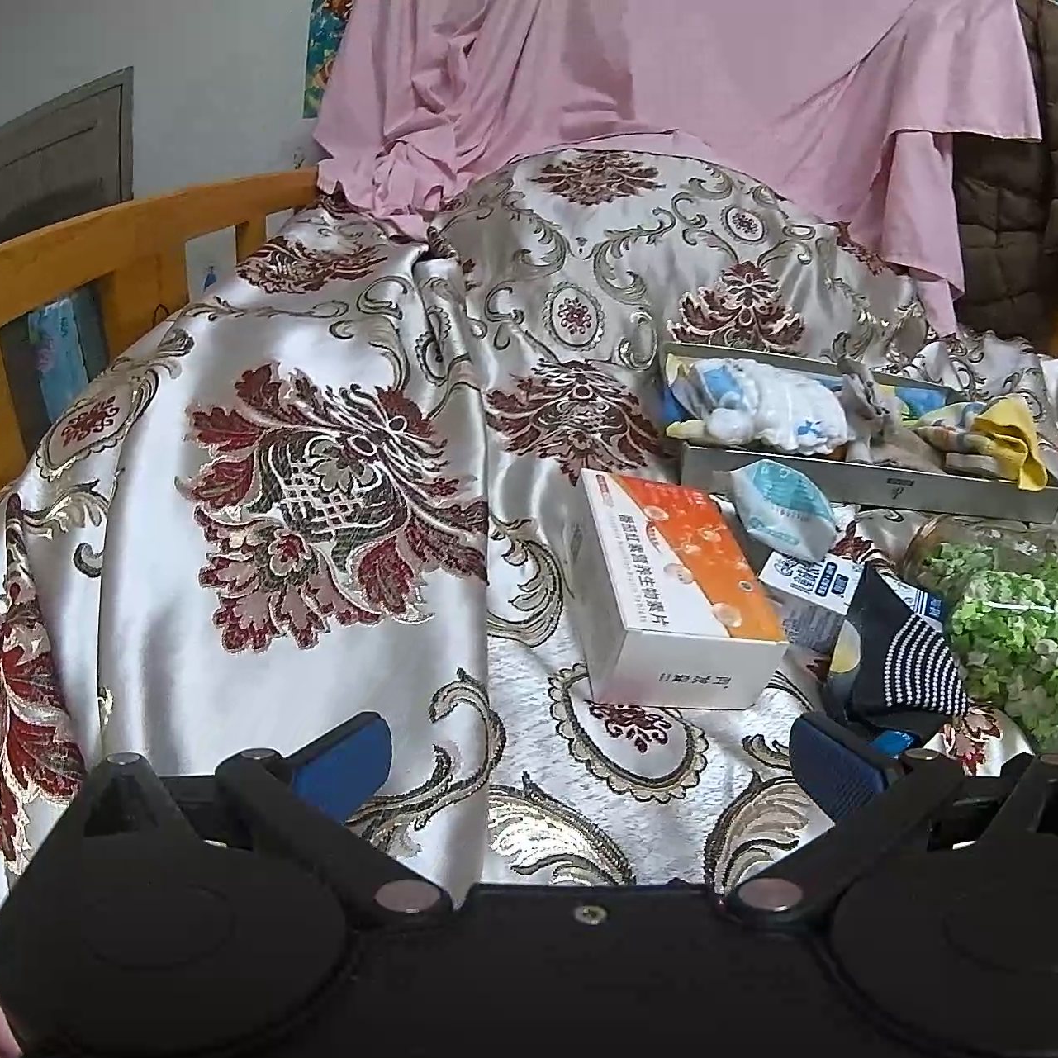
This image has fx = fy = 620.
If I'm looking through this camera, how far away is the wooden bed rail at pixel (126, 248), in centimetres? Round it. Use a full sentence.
From the viewpoint of this photo, the wooden bed rail at pixel (126, 248) is 36 cm away.
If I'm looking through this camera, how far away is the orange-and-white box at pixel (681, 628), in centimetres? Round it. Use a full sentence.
From the viewpoint of this photo, the orange-and-white box at pixel (681, 628) is 24 cm away.
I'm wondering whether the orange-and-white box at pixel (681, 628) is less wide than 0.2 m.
yes
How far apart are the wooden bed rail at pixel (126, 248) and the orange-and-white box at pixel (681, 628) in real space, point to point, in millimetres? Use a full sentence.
The 3D distance between the wooden bed rail at pixel (126, 248) and the orange-and-white box at pixel (681, 628) comes to 530 mm.
